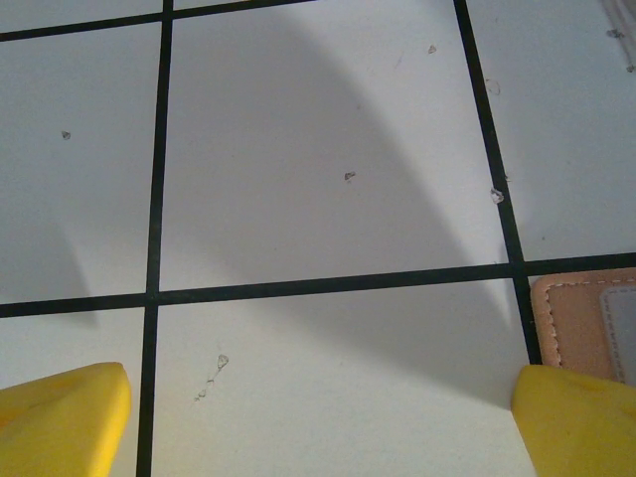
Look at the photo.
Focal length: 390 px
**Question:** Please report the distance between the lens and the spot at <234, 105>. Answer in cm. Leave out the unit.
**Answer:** 12.5

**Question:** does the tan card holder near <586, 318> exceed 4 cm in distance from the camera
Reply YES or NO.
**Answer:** YES

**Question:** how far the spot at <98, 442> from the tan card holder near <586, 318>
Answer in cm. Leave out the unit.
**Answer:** 11.6

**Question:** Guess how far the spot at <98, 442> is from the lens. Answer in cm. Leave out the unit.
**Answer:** 8.3

